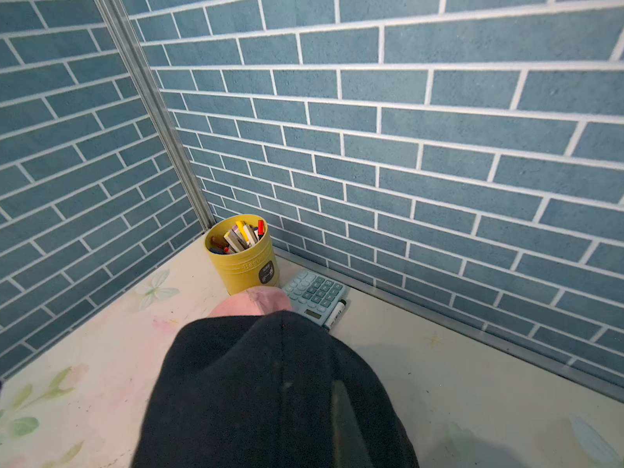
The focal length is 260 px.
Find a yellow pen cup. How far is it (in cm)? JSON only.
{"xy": [243, 253], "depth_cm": 45.2}
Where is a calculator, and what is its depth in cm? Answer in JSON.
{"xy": [313, 291], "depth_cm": 54.8}
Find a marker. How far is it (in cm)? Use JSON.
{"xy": [335, 314], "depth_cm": 51.1}
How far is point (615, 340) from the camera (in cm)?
36.5
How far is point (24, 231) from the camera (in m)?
0.515
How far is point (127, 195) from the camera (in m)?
0.644
